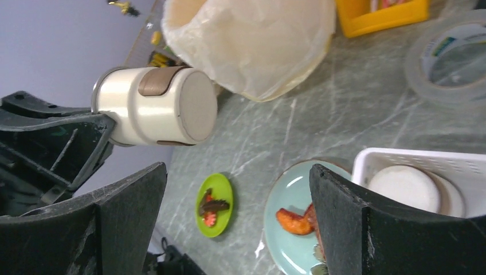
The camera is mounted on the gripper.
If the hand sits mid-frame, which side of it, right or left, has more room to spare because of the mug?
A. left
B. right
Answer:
B
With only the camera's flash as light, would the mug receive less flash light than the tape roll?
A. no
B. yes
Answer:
A
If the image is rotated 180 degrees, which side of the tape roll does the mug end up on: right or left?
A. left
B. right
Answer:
B
